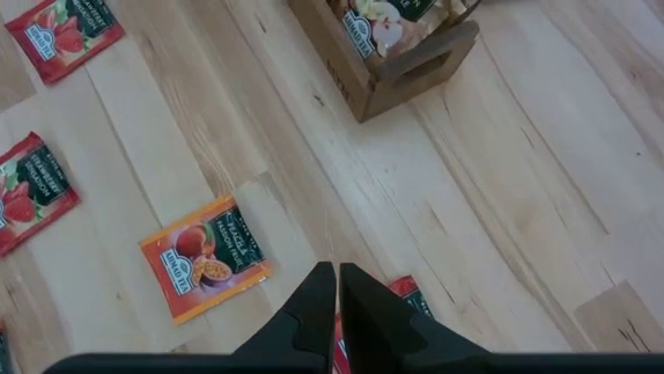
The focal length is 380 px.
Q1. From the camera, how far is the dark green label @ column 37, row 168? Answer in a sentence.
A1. The dark green label @ column 37, row 168 is at a depth of 27.8 cm.

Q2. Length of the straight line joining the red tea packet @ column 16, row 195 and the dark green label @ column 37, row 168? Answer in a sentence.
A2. The direct distance between the red tea packet @ column 16, row 195 and the dark green label @ column 37, row 168 works out to 2.4 cm.

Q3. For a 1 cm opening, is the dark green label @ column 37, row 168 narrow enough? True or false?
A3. false

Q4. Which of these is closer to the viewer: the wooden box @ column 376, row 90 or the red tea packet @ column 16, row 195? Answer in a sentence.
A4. In the depth comparison of the wooden box @ column 376, row 90 and the red tea packet @ column 16, row 195, the closer one is the wooden box.

